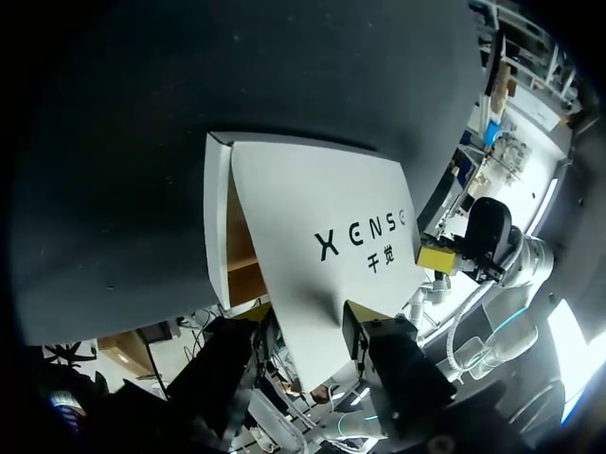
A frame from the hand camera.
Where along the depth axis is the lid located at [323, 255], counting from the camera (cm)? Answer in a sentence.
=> The lid located at [323, 255] is at a depth of 12.5 cm.
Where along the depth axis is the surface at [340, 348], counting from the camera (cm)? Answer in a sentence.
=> The surface at [340, 348] is at a depth of 13.2 cm.
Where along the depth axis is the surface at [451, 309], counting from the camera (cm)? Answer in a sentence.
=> The surface at [451, 309] is at a depth of 315.6 cm.
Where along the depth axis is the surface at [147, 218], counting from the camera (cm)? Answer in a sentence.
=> The surface at [147, 218] is at a depth of 10.2 cm.
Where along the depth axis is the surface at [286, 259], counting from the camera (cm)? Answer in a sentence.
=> The surface at [286, 259] is at a depth of 10.2 cm.
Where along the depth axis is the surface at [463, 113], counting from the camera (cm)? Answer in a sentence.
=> The surface at [463, 113] is at a depth of 36.6 cm.
